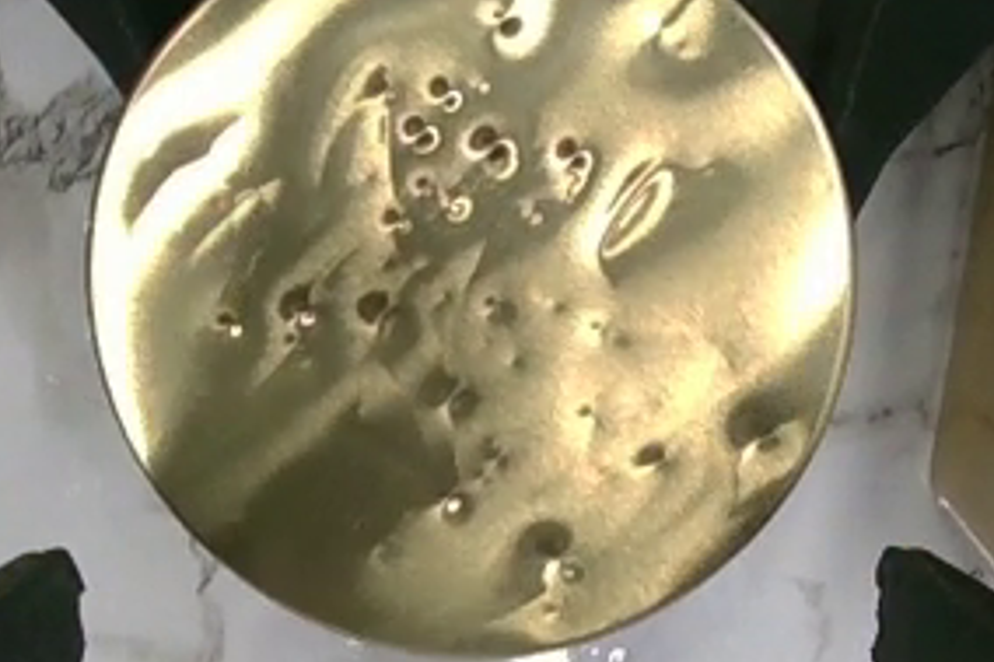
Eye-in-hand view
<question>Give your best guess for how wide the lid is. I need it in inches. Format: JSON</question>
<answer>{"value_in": 3.1}</answer>
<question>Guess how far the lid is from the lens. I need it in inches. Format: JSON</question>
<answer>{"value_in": 5.7}</answer>
